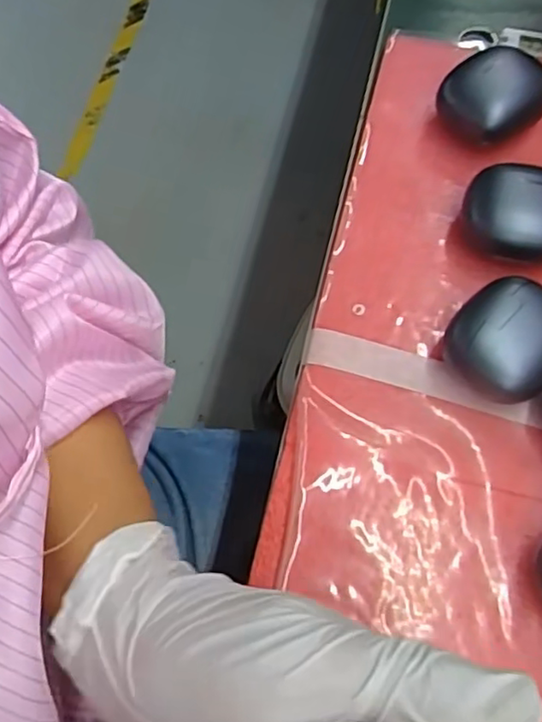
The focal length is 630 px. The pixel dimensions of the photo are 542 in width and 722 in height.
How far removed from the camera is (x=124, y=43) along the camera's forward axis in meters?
1.545

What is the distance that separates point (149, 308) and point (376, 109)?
198 mm

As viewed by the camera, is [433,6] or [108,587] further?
[433,6]

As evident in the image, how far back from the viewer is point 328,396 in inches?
11.86

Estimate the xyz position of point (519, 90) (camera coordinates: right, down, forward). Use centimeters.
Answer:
(13.0, -14.1, 34.6)

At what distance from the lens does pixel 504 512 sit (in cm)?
27.8

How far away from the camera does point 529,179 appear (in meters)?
0.317

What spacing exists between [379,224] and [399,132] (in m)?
0.065

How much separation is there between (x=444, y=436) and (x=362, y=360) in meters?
0.052

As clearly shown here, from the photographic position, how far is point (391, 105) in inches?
14.75

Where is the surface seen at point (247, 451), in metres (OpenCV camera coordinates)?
(-0.018, 0.071, 0.482)

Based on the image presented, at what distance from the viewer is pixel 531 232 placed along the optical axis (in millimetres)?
312

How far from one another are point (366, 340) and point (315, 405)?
0.141 feet

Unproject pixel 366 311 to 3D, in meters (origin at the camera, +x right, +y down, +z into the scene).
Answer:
(0.047, -0.024, 0.319)

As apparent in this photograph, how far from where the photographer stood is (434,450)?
28.9 centimetres

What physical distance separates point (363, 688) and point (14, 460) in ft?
0.345

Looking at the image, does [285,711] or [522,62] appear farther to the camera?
[522,62]

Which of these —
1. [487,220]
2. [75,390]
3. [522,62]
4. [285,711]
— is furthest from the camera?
[522,62]

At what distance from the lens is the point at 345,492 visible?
28.1cm

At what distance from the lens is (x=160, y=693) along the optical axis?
0.155 meters

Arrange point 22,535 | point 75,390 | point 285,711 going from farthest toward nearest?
point 75,390, point 22,535, point 285,711

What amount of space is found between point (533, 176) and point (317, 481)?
7.15 inches

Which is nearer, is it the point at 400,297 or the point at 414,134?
the point at 400,297
